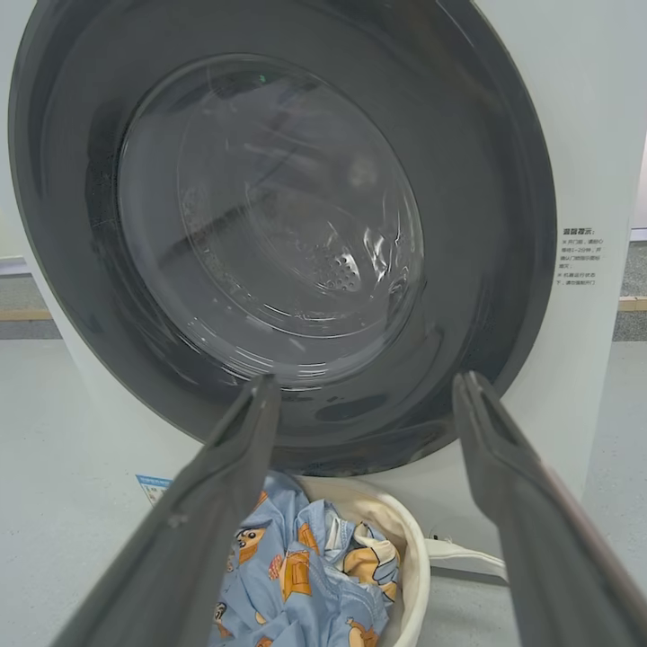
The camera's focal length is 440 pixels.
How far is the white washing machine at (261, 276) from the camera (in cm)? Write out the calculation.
Real size ~ 54.5 cm
Endpoints: (35, 276), (621, 276)
Size in pixels = 621 - 35 = 586 px
Depth = focal length * real size / size in pixels = 440 * 54.5 / 586 = 40.9 cm
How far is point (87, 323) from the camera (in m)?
0.463
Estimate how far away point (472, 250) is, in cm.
32.8
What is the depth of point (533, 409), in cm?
41.9
